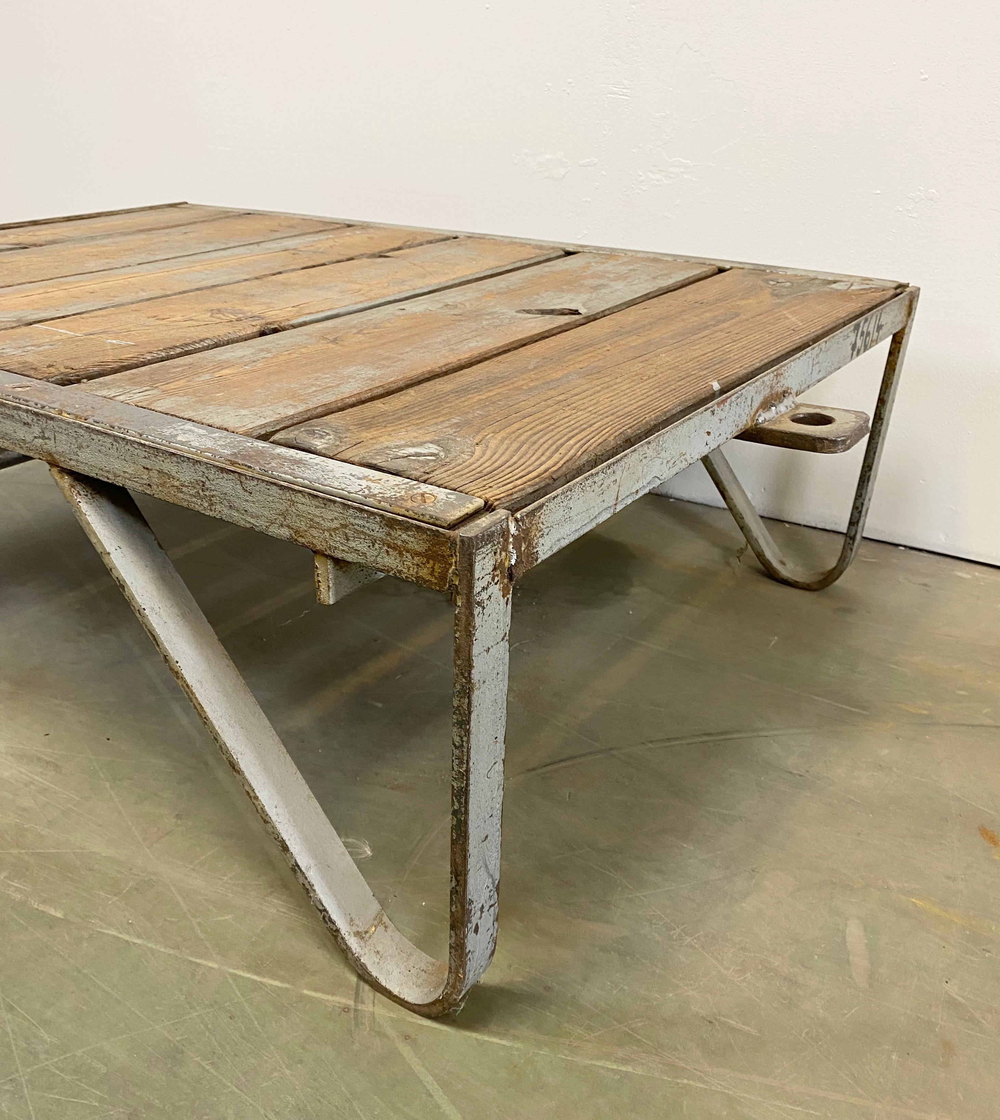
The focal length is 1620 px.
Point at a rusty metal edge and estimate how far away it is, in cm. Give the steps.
Pixel: (607, 248)
Opposite edges: (204, 203), (904, 281)
Apparent span = √((904 − 204)² + (281 − 203)²) = 704 px
Real span ≈ 83.6 cm
Depth = focal length × real span ÷ apparent span = 1620 × 83.6 ÷ 704 = 192.4 cm
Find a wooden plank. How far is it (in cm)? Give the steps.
Pixel: (392, 343)
Opposite edges: (101, 393), (711, 270)
Apparent span = √((711 − 101)² + (393 − 270)²) = 622 px
Real span ≈ 57.0 cm
Depth = focal length × real span ÷ apparent span = 1620 × 57.0 ÷ 622 = 148.5 cm
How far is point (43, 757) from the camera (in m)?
1.675
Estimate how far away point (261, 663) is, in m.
1.857
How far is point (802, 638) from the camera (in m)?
1.943
